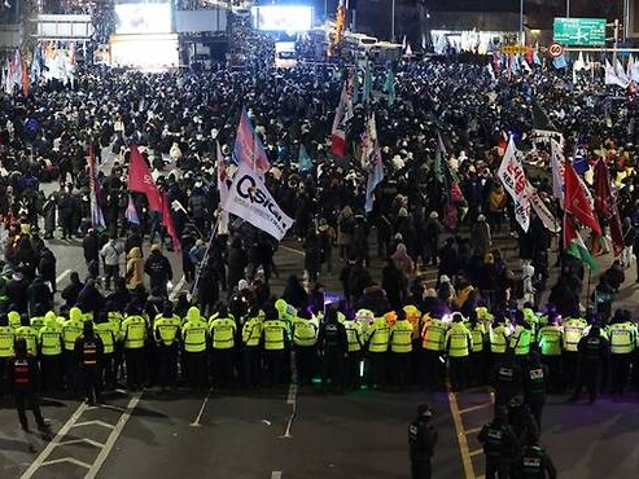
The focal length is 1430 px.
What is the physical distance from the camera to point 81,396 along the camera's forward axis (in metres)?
20.6

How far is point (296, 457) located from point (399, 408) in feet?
8.90

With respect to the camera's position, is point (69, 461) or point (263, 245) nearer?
point (69, 461)

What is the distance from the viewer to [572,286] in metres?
24.6

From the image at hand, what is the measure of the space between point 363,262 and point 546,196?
617 cm

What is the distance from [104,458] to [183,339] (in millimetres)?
3278

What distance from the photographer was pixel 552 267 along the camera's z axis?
31141 mm

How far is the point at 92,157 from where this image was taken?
28.6 metres

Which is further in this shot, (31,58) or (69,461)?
(31,58)

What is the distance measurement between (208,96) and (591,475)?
47078mm

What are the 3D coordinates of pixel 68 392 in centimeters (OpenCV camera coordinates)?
(-364, 222, 2072)

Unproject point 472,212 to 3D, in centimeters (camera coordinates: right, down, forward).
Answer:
(372, -65, 3492)

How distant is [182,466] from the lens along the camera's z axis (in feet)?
57.2

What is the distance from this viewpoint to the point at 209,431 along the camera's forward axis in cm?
1893

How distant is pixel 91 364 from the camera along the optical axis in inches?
783

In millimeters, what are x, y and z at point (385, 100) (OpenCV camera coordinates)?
(2898, -6107, 62853)

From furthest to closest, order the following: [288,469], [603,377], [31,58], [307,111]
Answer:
[31,58] → [307,111] → [603,377] → [288,469]

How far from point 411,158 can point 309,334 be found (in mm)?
21078

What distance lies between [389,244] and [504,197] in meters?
4.67

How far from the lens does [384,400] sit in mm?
20597

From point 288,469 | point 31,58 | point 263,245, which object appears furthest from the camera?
point 31,58

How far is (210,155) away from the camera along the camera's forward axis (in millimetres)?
45427
